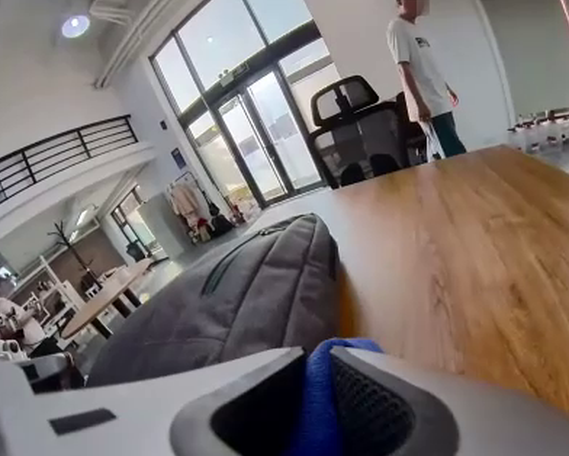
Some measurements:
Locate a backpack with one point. column 231, row 298
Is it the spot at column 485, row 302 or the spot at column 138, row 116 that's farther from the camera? The spot at column 138, row 116
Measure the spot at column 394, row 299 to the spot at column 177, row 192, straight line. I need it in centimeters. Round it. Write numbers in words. Five hundred seventy-five centimetres
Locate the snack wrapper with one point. Not in the image
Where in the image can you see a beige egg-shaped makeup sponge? Beige egg-shaped makeup sponge not found
